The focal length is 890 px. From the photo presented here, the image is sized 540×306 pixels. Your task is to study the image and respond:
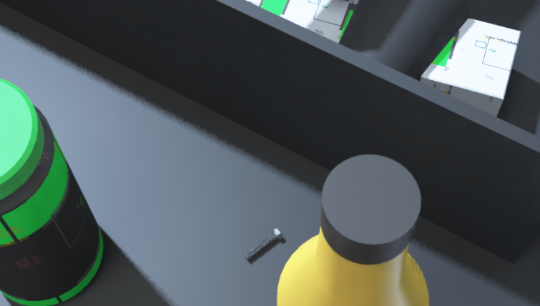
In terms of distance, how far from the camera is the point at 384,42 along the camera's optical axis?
0.499 meters

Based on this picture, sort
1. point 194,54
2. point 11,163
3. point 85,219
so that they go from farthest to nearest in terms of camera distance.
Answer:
point 194,54 > point 85,219 > point 11,163

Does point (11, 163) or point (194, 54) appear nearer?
point (11, 163)

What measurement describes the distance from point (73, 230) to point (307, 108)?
0.459 feet

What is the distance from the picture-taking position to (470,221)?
488 millimetres

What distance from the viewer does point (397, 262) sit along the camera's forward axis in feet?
0.938

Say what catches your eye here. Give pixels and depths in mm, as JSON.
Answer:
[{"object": "bolt", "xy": [264, 243], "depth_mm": 506}]

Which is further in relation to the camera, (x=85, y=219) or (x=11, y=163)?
(x=85, y=219)

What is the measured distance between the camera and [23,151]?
37.8 cm

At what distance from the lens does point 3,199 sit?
1.263ft

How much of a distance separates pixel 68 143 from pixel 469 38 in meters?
0.250

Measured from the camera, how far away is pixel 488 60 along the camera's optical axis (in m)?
0.517

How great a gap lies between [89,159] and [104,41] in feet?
0.248

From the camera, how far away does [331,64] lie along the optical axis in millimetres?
434

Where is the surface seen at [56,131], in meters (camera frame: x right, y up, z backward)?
(-0.132, 0.013, -0.549)

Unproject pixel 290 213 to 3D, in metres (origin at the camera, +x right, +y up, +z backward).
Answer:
(0.012, -0.035, -0.519)

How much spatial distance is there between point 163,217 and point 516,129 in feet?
0.704

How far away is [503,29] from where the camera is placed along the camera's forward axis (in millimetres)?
527
